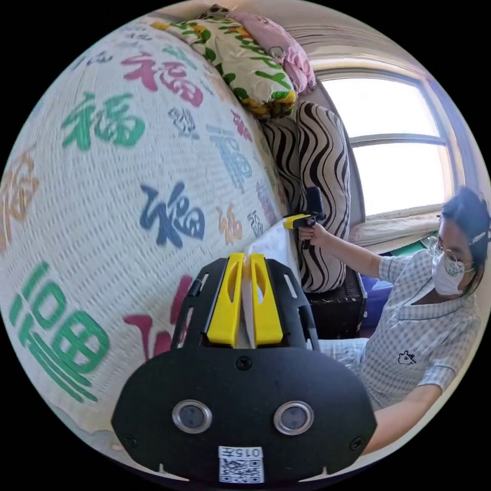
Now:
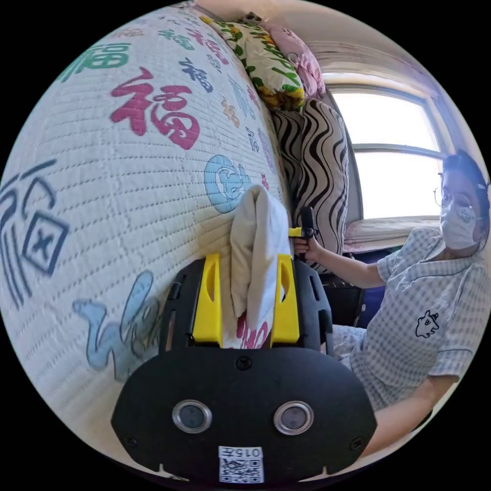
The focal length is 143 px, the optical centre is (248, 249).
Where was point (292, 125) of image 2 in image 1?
[286, 135]
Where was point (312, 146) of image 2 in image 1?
[312, 169]
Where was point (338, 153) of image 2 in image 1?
[339, 170]
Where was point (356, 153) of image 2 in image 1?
[354, 148]
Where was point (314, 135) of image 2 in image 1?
[313, 155]
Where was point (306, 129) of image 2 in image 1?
[303, 145]
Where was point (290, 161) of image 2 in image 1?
[288, 179]
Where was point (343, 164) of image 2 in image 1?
[345, 181]
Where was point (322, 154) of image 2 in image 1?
[324, 177]
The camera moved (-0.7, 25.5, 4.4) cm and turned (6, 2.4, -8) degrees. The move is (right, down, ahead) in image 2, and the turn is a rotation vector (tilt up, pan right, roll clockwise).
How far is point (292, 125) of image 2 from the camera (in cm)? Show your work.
In image 1: (286, 135)
Lens distortion: too large to triangulate
Depth ≈ 67.9 cm
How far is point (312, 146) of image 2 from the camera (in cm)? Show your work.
In image 1: (312, 169)
Lens distortion: too large to triangulate
Depth ≈ 58.4 cm
